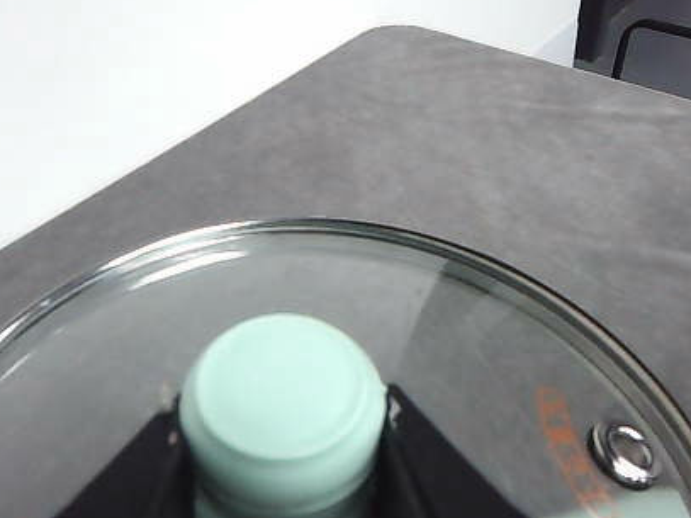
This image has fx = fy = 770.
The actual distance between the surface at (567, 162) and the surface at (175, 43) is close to 0.35 metres.
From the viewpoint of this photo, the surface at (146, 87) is 0.65 metres away.
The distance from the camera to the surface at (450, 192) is 0.65 metres.
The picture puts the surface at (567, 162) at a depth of 0.68 metres.
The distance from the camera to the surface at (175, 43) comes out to 0.65 metres.
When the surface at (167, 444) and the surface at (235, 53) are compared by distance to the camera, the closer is the surface at (167, 444).
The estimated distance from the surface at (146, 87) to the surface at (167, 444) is 0.59 metres.
